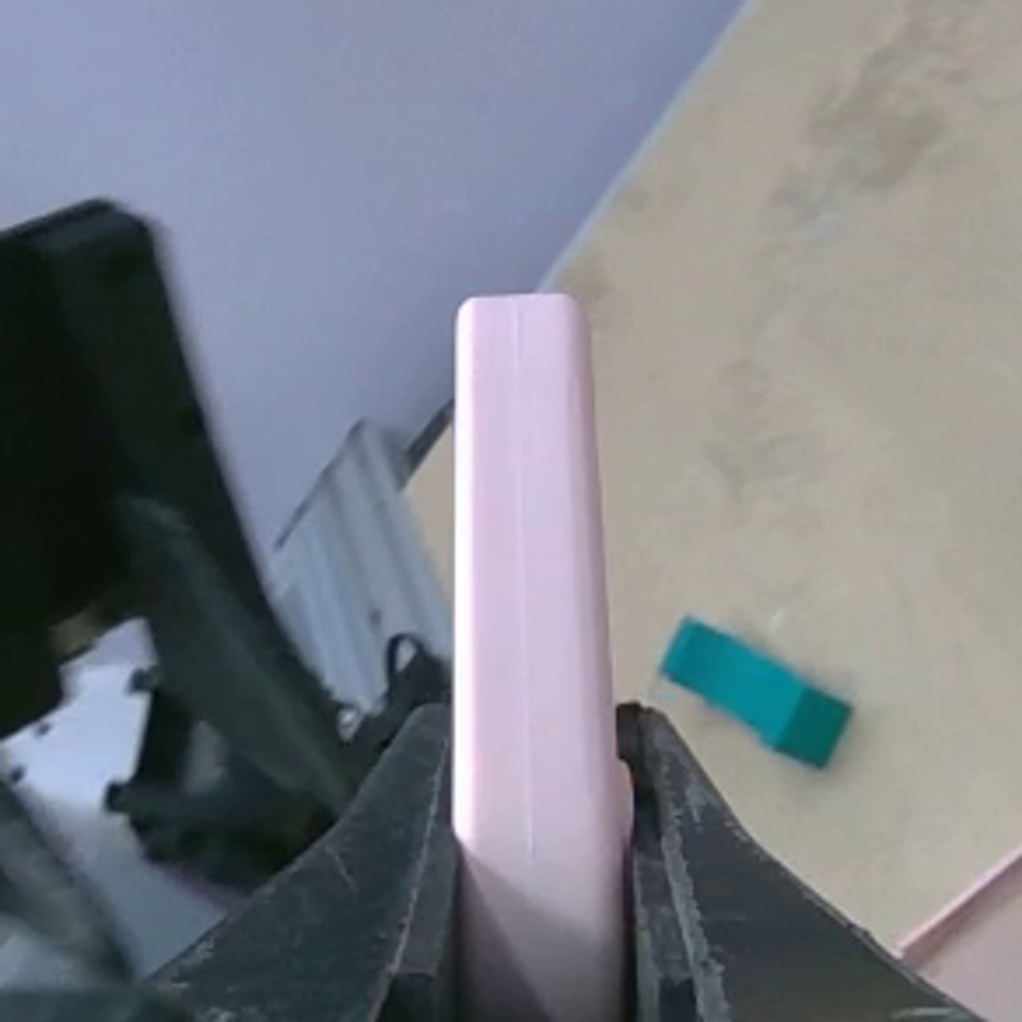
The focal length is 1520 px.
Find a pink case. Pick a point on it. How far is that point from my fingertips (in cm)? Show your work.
Where the fingertips would meet: at (544, 815), depth: about 14.8 cm
Pink case: at (540, 785), depth: about 11.3 cm
Forward = object depth - fingertip depth = 11.3 - 14.8 = -3.5 cm
Right of the fingertips: about 0.0 cm
Down from the fingertips: about -0.8 cm
Straight-line distance = sqrt(forward^2 + right^2 + down^2) = sqrt((-3.5)^2 + 0.0^2 + (-0.8)^2) = 3.6 cm
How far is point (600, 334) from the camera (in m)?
0.73
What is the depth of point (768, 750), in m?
0.54
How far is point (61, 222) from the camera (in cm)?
28.3
